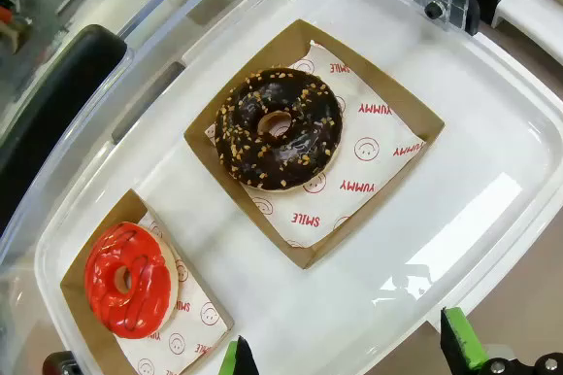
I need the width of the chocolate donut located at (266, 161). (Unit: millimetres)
Just about 88 mm.
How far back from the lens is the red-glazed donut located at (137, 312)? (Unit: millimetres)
243 mm from the camera.
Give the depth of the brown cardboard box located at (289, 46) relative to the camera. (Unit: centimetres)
Approximately 25.0 cm.
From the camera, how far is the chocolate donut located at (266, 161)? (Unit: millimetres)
Its depth is about 226 mm.
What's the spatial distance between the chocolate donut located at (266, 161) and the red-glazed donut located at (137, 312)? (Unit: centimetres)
roughly 15.3 cm
